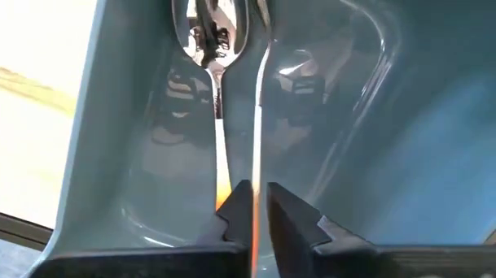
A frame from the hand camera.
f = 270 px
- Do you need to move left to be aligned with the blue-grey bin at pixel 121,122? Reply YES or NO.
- YES.
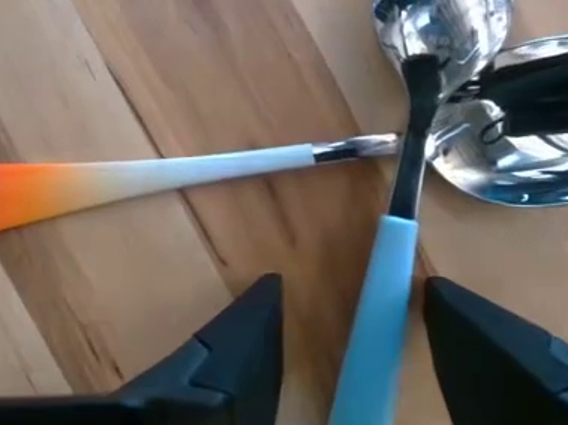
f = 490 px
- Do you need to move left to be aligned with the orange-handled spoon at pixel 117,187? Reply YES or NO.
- YES.
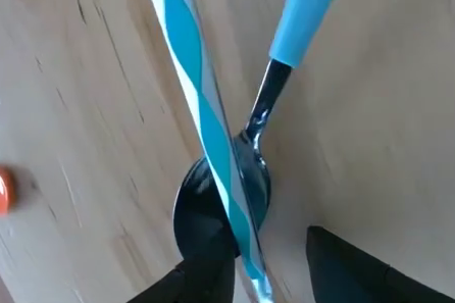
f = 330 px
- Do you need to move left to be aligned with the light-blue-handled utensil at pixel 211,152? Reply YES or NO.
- YES.
